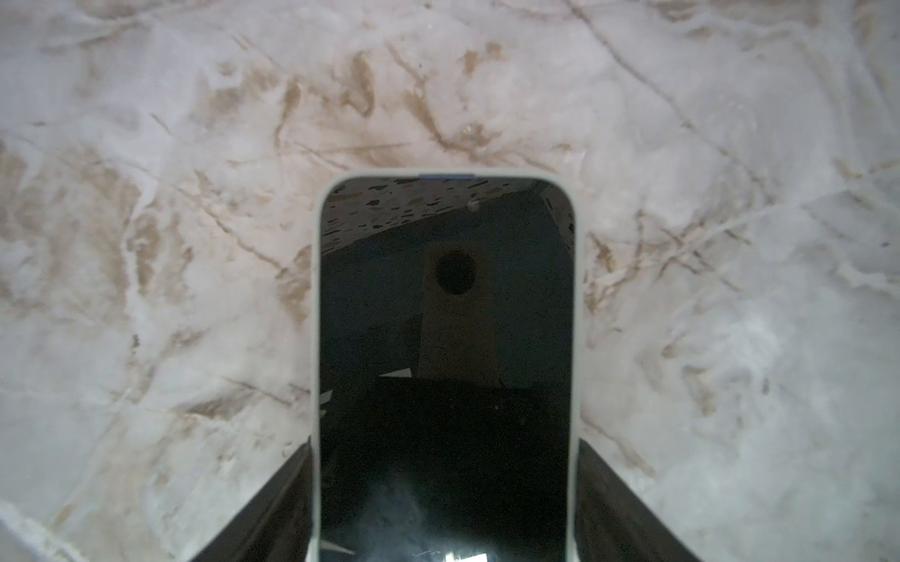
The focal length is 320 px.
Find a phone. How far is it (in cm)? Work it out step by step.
Position in the image: (448, 264)
Endpoints: (317, 364), (575, 367)
Size in the image = √((575 − 317)² + (367 − 364)²) = 258 px
True size ≈ 7.7 cm
Distance = focal length × true size ÷ size in the image = 320 × 7.7 ÷ 258 = 9.6 cm
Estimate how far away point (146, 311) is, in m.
0.10
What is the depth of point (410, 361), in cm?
9.3
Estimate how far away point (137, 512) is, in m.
0.10
